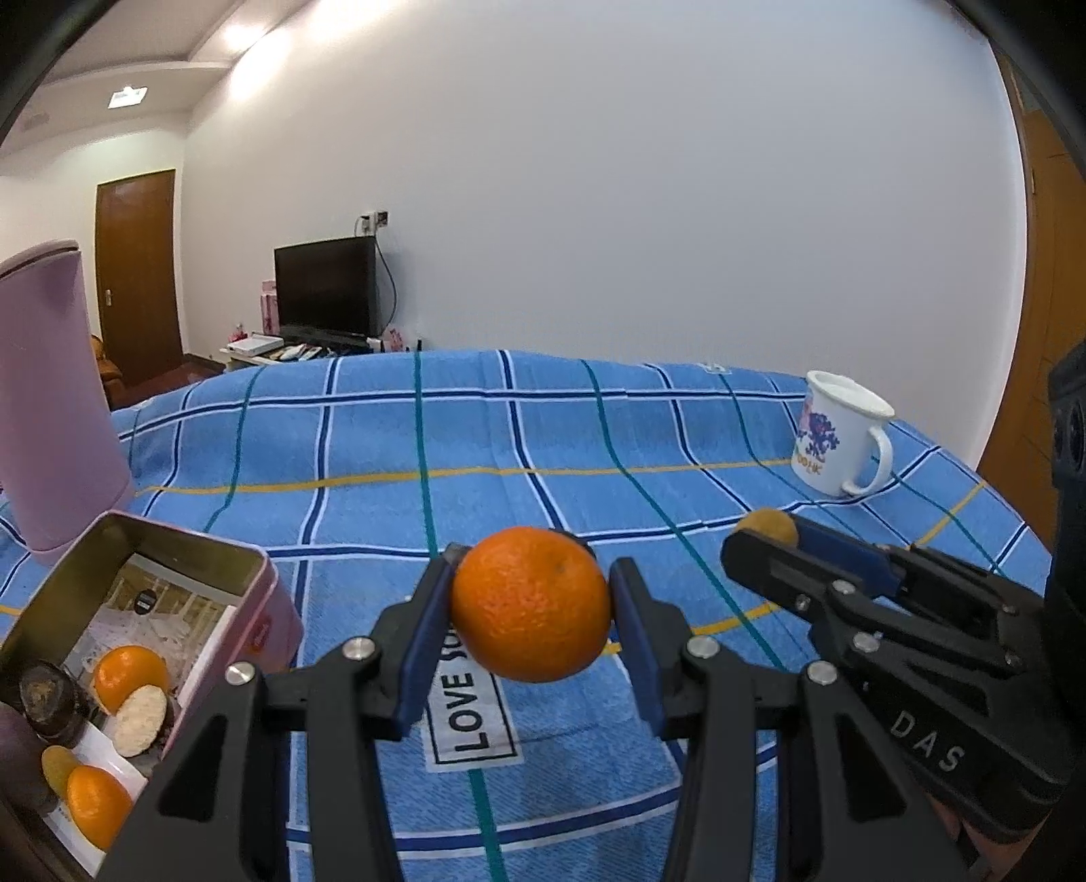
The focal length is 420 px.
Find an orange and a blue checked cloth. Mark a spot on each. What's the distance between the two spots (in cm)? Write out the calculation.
Orange: at (529, 592), depth ≈ 9.8 cm
Blue checked cloth: at (352, 467), depth ≈ 28.5 cm
Offset across the image ≈ 13.4 cm
Depth offset = 28.5 - 9.8 = 18.7 cm
Total distance = sqrt(offset across the image^2 + depth offset^2) = sqrt(13.4^2 + 18.7^2) = 23.0 cm
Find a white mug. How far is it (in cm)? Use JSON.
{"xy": [846, 418], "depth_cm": 28.2}
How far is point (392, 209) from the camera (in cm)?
144.3
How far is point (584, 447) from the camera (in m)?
0.343
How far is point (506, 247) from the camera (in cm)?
133.2
